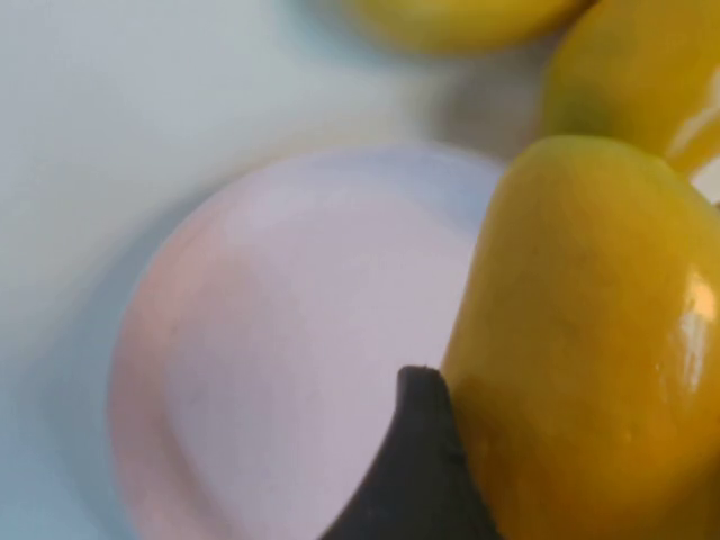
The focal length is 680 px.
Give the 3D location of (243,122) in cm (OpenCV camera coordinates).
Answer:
(-4.0, -5.7, 24.5)

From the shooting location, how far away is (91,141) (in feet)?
0.80

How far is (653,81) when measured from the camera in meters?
0.21

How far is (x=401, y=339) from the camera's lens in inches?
9.54

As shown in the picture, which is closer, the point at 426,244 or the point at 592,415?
the point at 592,415

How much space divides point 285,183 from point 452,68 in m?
0.07

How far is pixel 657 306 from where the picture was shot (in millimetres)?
93

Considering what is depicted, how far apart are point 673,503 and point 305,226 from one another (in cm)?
17.0

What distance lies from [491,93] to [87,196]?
149 millimetres

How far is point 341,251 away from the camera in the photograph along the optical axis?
0.797 feet

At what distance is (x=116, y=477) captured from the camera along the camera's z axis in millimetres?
224

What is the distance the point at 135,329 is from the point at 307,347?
0.191 feet

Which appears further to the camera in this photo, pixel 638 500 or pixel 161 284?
pixel 161 284

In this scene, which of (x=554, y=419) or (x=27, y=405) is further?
(x=27, y=405)

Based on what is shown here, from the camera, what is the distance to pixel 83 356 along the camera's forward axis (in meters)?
0.24

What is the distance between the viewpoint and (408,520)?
2.62 inches

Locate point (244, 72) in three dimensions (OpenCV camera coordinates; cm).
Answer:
(-4.0, -7.5, 24.6)

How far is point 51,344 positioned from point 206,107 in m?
0.10

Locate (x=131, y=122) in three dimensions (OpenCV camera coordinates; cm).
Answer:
(-8.0, -5.6, 24.4)

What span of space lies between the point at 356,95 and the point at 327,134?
1.8 centimetres

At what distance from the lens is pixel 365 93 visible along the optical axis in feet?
0.81
